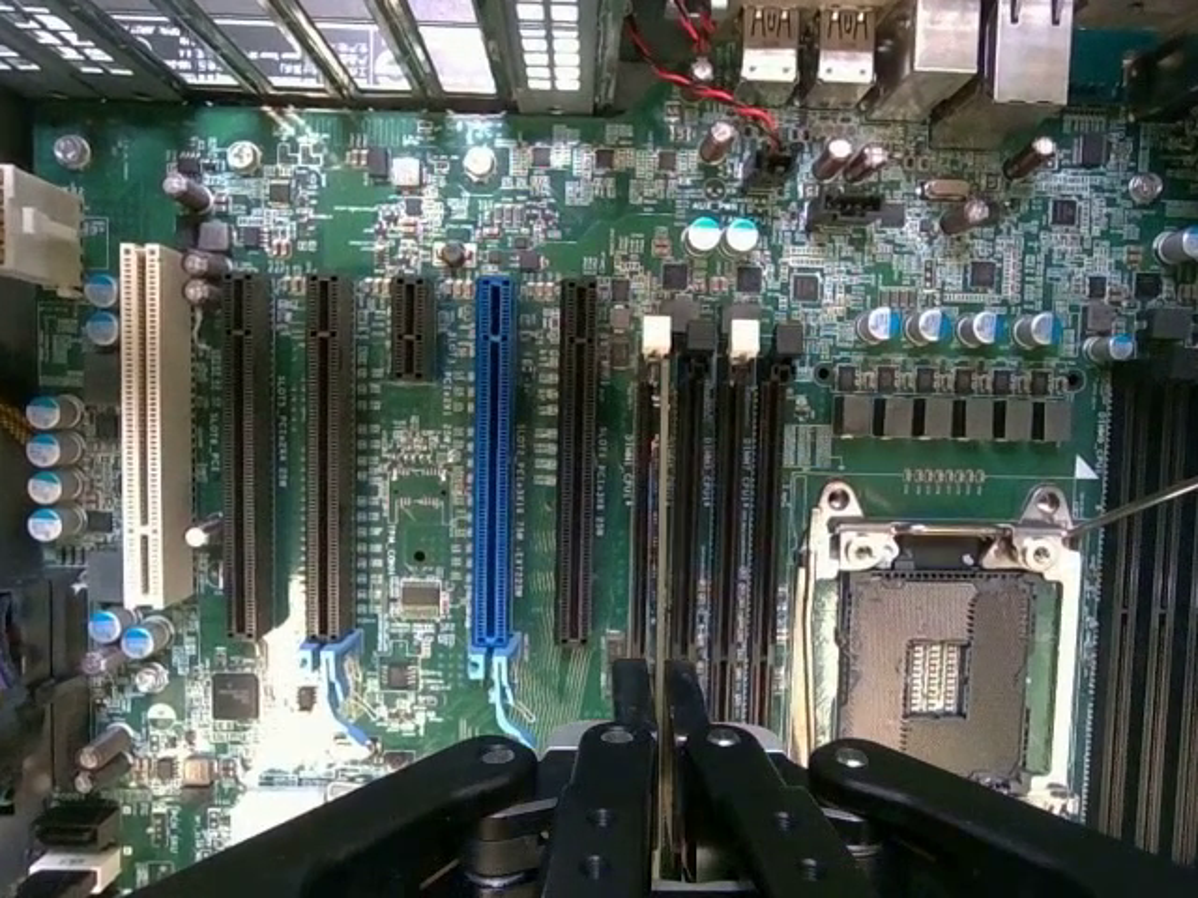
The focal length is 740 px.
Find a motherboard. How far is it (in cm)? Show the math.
Location: (472, 410)
Edges: (56, 495), (1105, 469)
Apparent span = √((1105 − 56)² + (495 − 469)²) = 1049 px
Real span ≈ 26.5 cm
Depth = focal length × real span / apparent span = 740 × 26.5 / 1049 = 18.7 cm
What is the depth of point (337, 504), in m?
0.180
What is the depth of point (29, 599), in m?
0.165
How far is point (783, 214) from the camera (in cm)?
18.6
